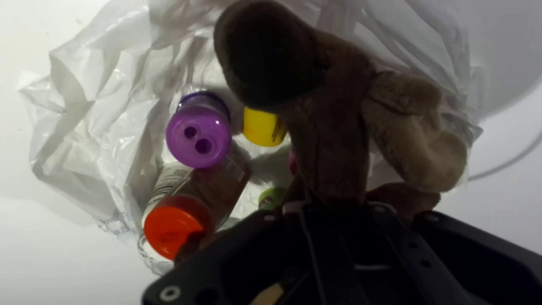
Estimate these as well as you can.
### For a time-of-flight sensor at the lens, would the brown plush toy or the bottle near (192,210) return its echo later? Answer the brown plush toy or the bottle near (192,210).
the bottle

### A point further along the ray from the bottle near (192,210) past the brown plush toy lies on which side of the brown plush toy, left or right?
right

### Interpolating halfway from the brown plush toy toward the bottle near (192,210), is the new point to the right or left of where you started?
left

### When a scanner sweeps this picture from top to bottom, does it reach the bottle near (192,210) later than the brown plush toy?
yes

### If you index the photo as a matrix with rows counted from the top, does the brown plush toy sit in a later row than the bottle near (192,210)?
no

